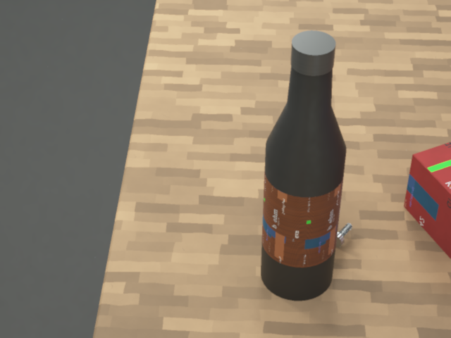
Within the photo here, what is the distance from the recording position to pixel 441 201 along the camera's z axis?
2.670ft

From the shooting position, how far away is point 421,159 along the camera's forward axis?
829 mm

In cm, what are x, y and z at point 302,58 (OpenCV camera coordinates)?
(5.2, -7.5, 65.6)

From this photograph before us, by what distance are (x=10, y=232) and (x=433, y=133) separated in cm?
128.3

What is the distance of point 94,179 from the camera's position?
2171mm

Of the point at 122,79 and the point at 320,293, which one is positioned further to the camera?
the point at 122,79

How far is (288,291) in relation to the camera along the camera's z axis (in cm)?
78.7

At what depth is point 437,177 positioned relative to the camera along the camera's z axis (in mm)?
812

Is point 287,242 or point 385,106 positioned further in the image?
point 385,106

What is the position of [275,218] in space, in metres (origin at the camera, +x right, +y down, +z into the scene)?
(0.038, 0.038, 0.744)

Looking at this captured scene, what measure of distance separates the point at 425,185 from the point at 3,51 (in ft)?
6.226

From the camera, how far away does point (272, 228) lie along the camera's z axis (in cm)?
75.3

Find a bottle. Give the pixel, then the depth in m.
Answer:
[304,177], 0.704 m

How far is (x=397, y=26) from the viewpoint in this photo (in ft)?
3.603

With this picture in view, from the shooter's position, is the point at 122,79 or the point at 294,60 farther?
the point at 122,79

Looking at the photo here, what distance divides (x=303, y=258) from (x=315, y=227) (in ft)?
0.110

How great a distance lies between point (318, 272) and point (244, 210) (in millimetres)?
121

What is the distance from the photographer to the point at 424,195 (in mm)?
836
